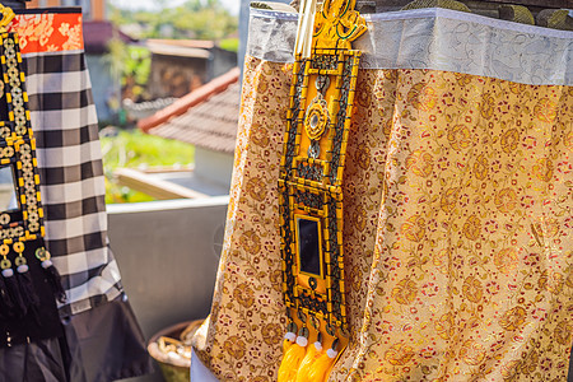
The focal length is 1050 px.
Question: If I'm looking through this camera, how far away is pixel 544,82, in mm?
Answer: 2294 millimeters

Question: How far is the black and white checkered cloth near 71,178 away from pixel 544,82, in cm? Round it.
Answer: 110 centimeters

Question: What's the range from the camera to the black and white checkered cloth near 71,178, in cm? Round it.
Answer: 247 centimeters

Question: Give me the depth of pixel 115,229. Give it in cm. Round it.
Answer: 273 centimeters

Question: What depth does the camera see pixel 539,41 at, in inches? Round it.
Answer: 90 inches

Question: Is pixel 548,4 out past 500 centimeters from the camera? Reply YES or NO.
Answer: NO

